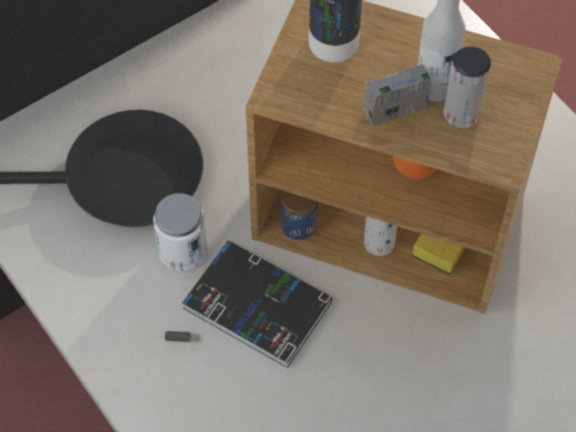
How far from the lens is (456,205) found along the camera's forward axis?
2.165 meters

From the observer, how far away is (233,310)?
7.468 ft

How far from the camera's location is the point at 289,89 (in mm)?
2042

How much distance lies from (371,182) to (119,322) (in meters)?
0.483

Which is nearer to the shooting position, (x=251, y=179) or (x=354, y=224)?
(x=251, y=179)

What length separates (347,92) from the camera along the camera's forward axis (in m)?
2.040

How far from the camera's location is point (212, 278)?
2.307 m

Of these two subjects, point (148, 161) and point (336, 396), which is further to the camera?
point (148, 161)

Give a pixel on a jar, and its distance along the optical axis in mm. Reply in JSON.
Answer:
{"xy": [180, 232], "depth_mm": 2227}

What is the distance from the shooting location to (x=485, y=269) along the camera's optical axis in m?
2.325

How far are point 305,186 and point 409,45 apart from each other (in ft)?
0.922

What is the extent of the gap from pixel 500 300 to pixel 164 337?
565 mm

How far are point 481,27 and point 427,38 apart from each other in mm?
707

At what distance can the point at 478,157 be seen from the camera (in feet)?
6.502

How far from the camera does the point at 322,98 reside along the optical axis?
203.4cm

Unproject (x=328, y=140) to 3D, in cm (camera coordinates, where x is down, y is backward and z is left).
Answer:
(-12.1, -222.6, -6.6)

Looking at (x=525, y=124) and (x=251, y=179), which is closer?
(x=525, y=124)

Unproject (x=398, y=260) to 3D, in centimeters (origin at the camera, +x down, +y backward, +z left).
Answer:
(7.5, -233.4, -18.7)
